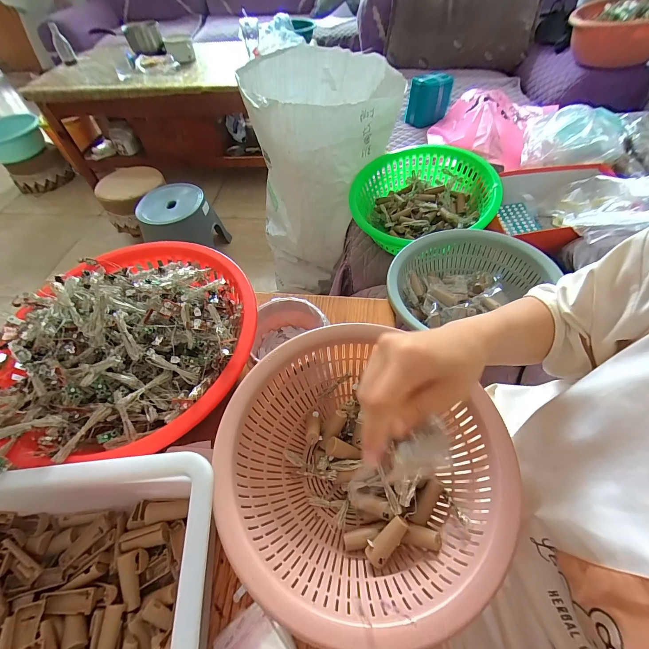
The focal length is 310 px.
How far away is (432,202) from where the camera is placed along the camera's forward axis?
741 mm

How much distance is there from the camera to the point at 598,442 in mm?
238

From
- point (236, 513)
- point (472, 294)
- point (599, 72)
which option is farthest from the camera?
point (599, 72)

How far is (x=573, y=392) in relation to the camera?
0.880 ft

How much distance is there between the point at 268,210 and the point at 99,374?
0.842 meters

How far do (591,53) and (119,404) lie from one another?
5.205 ft

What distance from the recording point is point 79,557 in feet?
1.065

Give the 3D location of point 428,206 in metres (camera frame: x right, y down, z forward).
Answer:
(0.248, -0.282, 0.738)

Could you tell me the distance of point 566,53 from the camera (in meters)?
1.105

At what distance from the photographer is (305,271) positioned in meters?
1.064

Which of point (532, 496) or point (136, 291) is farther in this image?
point (136, 291)

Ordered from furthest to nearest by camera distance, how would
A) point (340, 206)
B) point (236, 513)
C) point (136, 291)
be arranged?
1. point (340, 206)
2. point (136, 291)
3. point (236, 513)

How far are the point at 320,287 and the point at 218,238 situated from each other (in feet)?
2.057

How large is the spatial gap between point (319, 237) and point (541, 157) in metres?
0.592

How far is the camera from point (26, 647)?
26.8 cm

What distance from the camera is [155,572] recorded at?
1.051 ft

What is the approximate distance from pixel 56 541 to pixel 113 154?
177.8cm

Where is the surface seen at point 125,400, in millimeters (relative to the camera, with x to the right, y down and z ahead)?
(-218, 83, 336)

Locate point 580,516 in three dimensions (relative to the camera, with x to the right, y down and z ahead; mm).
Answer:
(194, 145, 233)

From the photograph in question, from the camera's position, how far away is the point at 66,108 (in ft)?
4.414

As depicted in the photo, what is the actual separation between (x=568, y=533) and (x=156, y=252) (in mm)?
584

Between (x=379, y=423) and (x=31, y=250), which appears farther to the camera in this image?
(x=31, y=250)

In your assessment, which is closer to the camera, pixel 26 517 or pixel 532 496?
pixel 532 496
